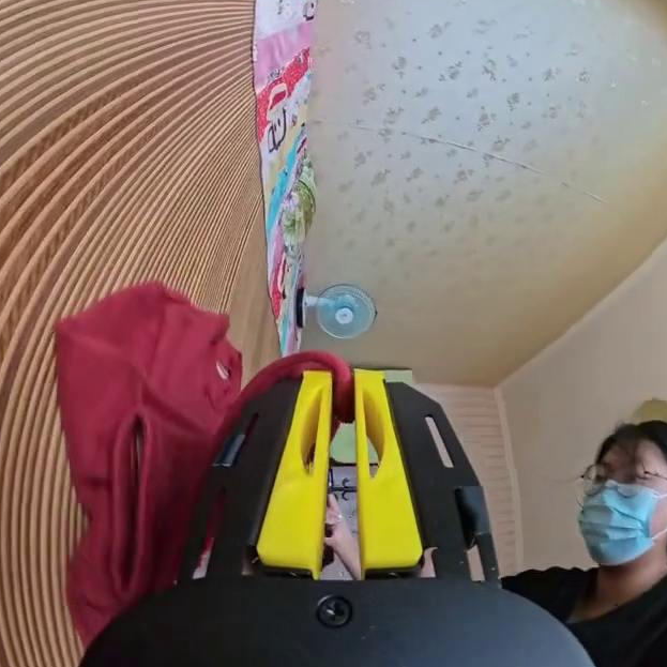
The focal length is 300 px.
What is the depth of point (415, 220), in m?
1.673
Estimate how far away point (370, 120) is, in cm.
111.4
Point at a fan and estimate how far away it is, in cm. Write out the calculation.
Position in the image: (342, 311)
Edges: (332, 286), (342, 339)
Apparent size = sqrt((342 - 332)**2 + (339 - 286)**2) = 54 px
Real size ~ 36.5 cm
Distance from the camera = focal length * real size / apparent size = 300 * 36.5 / 54 = 202.8 cm
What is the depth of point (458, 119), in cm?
107.4
